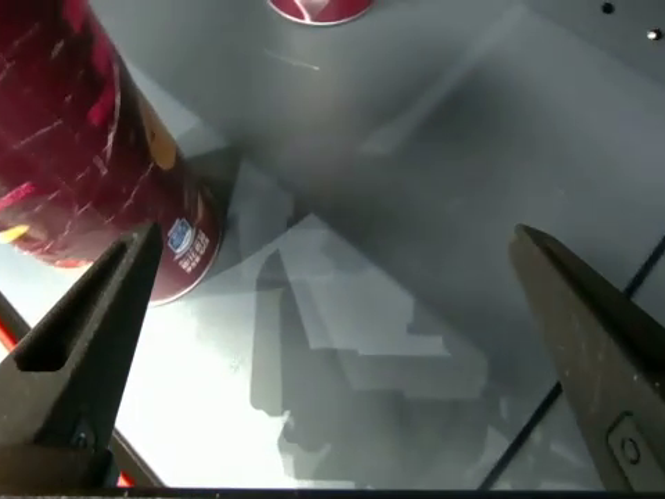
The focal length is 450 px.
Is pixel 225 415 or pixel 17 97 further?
pixel 225 415

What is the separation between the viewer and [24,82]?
0.279 ft

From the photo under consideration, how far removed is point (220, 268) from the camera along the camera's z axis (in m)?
0.214

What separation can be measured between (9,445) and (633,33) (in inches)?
11.50

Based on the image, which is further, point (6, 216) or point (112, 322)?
point (6, 216)

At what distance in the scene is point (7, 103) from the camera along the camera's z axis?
0.277 ft

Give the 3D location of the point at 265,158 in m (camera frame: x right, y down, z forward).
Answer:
(-0.035, -0.048, 0.237)

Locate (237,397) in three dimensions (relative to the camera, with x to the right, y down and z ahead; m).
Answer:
(-0.041, 0.063, 0.193)

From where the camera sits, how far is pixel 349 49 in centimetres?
26.3

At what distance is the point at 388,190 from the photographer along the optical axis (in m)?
0.232

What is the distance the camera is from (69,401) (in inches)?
2.75

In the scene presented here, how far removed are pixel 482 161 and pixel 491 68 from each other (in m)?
0.062

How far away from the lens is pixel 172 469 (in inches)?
7.15

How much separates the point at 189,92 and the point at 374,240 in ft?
0.444

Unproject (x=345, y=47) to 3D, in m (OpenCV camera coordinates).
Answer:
(0.008, -0.117, 0.264)

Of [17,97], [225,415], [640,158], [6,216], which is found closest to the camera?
[17,97]

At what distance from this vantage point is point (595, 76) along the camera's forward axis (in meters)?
0.255

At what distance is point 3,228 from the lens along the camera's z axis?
0.113 m

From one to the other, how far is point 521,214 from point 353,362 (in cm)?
11.1

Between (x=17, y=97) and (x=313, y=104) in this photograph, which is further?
(x=313, y=104)

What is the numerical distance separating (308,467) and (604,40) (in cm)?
25.7

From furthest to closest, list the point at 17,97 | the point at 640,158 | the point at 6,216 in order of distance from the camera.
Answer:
the point at 640,158
the point at 6,216
the point at 17,97

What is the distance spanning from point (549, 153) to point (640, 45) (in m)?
0.067
